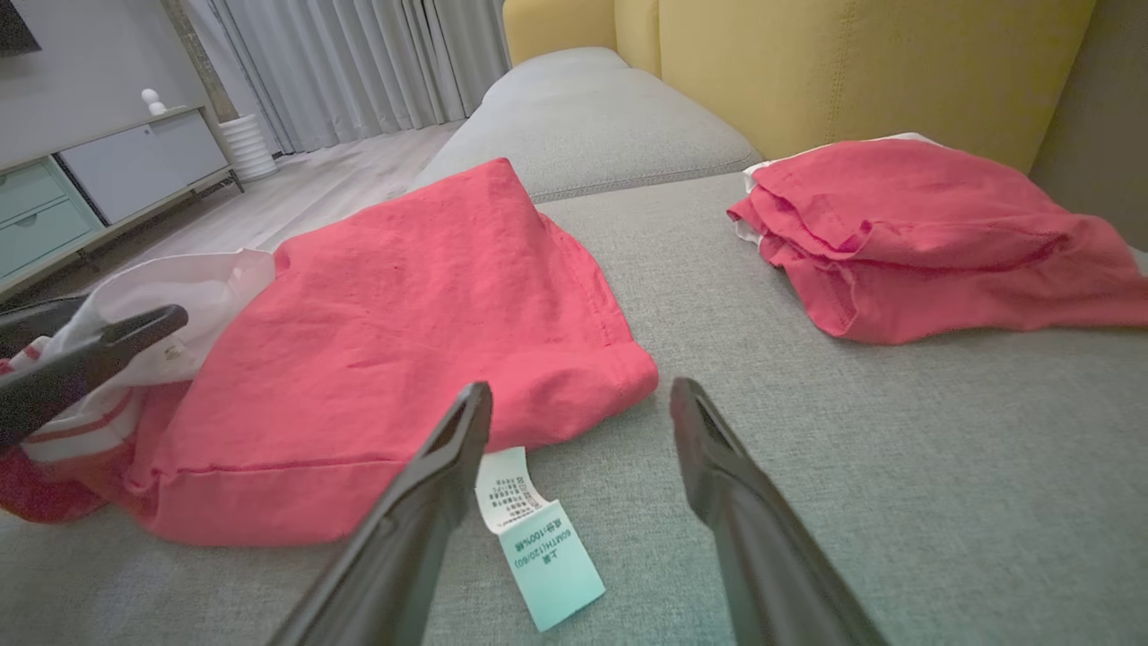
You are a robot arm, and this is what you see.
<question>Sanity check: how long is the care label really? In inches, please. Number only.</question>
<answer>2.4</answer>
<question>What's the depth to the red cloth garment at (926, 248)? In inches, please. Number only.</question>
<answer>7.3</answer>
<question>For a 1.4 in opening, is the care label narrow enough?</question>
<answer>Yep</answer>
<question>Compute the depth of the care label in camera coordinates. In inches, please. Number only.</question>
<answer>5.8</answer>
